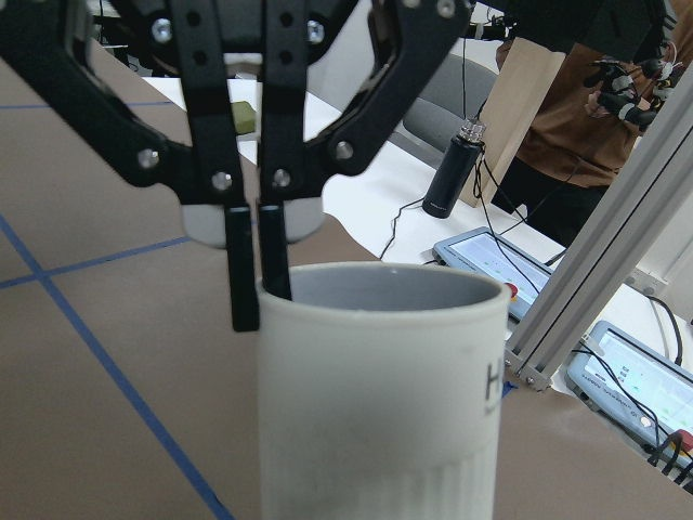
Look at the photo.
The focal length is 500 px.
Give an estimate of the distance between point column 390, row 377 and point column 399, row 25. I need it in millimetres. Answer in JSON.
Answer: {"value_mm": 103}
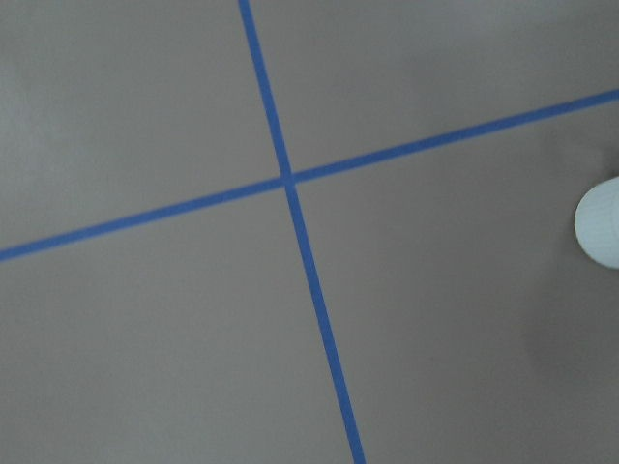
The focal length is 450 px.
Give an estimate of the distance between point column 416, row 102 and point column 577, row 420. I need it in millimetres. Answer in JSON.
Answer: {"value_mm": 317}
